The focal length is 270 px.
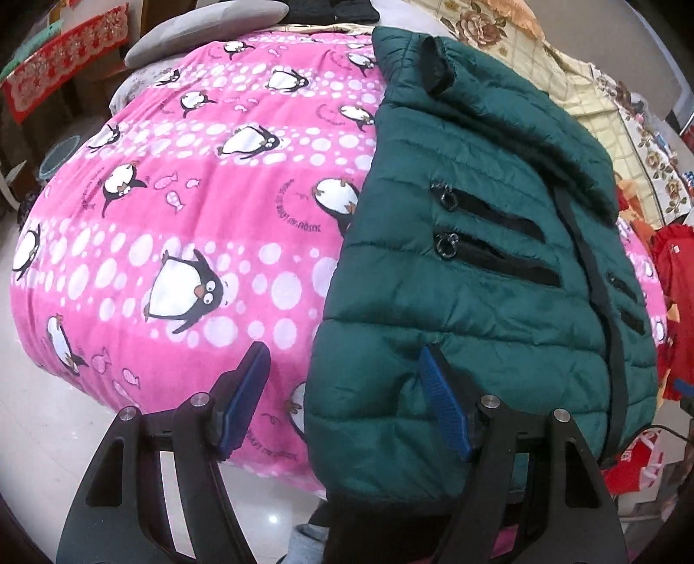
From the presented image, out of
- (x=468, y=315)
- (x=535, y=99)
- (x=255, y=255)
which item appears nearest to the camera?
(x=468, y=315)

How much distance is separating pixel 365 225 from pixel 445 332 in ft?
0.231

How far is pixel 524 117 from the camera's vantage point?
0.675ft

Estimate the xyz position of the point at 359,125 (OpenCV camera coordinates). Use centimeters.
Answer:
(1.7, -16.0, 23.5)

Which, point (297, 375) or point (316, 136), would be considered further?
point (316, 136)

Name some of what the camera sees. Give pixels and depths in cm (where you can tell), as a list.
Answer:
- dark green puffer jacket (477, 260): 14.2 cm
- pink penguin blanket (195, 195): 16.3 cm
- grey pillow (208, 21)

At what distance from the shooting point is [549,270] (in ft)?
0.497

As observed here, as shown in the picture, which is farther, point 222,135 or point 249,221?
point 222,135

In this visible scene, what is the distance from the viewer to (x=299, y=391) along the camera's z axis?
0.417ft

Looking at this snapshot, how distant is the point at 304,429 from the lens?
11.5 centimetres

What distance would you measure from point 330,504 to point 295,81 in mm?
394

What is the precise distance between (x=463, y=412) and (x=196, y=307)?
137 millimetres

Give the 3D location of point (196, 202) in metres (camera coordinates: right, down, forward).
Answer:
(-0.103, -0.057, 0.161)

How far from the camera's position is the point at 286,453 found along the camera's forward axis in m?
0.118

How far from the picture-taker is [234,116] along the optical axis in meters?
0.215

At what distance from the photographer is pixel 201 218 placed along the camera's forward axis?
157mm

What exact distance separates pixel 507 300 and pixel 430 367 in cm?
7.0

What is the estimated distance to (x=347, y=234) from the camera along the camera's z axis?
148mm
